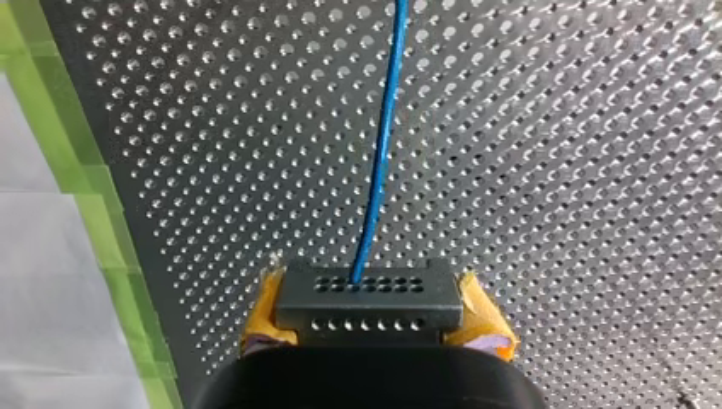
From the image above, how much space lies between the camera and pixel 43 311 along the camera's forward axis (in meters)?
0.543

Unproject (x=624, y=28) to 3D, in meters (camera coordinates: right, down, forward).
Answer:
(0.183, -0.134, 0.361)

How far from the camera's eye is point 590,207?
437mm

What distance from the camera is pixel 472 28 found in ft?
1.201

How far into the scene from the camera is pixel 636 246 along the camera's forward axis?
454 millimetres

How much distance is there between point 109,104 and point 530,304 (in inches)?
16.11

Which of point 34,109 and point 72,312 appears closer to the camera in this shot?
point 34,109

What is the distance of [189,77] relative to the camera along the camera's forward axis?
39.6 cm

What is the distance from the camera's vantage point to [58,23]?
37.9 cm

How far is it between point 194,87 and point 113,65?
0.203ft

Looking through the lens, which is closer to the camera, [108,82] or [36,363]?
[108,82]

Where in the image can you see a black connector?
(366, 302)

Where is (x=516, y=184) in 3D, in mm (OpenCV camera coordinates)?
(128, -28, 427)

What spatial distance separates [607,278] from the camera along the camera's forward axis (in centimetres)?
47.5

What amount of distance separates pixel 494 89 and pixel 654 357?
1.092 ft

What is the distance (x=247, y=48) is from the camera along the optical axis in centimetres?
38.2

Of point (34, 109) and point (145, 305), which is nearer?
point (34, 109)

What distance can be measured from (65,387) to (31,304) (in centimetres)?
12.7
